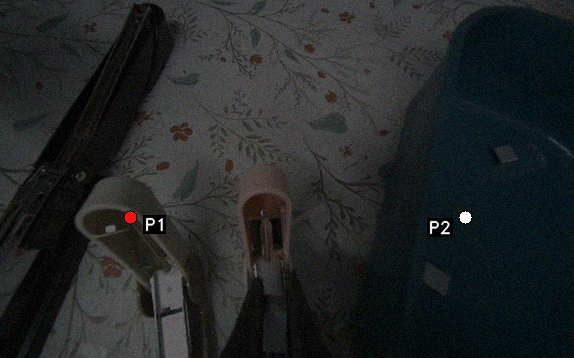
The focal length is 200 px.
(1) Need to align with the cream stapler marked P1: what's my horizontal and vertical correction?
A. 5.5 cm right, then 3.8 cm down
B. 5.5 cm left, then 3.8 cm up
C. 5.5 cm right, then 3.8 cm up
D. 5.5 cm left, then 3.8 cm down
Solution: B
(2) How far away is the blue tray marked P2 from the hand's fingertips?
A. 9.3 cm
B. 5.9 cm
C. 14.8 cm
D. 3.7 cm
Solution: C
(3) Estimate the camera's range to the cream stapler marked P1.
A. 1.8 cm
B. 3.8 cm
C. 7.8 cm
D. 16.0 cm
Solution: C
